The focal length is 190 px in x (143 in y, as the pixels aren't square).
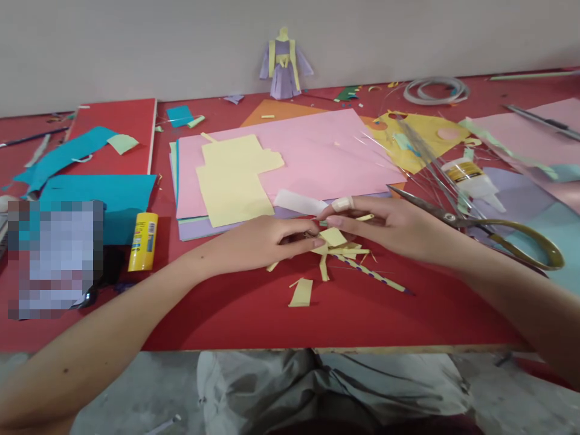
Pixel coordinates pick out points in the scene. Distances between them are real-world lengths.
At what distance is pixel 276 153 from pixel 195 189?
0.146 m

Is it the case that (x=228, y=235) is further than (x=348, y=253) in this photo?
No

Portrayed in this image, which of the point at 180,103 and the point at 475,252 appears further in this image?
the point at 180,103

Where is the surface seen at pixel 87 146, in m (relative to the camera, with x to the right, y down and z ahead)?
(-0.346, -0.161, 0.279)

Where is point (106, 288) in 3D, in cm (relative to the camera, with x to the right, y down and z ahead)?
(-21.5, 11.2, 19.8)

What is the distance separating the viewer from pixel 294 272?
0.745 ft

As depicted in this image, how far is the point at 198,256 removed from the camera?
0.163 m

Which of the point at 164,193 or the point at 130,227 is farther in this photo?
the point at 164,193

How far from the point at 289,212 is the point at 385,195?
0.138 meters

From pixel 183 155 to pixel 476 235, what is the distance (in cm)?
43.7

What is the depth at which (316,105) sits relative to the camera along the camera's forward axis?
364 millimetres

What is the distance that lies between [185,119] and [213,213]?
27.4 cm

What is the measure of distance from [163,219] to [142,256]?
0.072m

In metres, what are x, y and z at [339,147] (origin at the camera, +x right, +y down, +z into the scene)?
(0.076, -0.147, 0.312)

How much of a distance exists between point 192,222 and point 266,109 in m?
0.312

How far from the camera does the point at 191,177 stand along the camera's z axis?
279mm

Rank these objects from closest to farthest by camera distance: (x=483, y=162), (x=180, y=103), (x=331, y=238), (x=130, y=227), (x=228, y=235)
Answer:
(x=228, y=235), (x=331, y=238), (x=130, y=227), (x=483, y=162), (x=180, y=103)

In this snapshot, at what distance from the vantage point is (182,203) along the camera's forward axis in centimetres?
25.7

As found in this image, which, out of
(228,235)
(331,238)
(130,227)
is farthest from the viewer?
(130,227)

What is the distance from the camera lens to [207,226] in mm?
245

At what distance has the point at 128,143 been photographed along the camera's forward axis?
29.2 cm

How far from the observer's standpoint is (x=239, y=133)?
31.8 cm

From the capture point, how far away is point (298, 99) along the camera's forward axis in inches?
14.52
